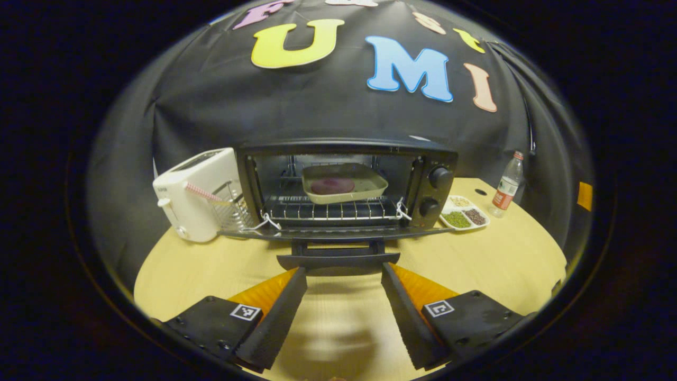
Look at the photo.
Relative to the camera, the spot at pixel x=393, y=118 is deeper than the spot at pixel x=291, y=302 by 41.4 cm.
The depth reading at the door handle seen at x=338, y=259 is 13.8 cm.
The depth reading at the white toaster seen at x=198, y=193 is 23.2 cm.
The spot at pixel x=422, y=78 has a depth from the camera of 42.5 cm.
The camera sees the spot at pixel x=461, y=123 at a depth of 50.7 cm.
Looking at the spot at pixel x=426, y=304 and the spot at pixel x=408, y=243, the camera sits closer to the spot at pixel x=426, y=304.
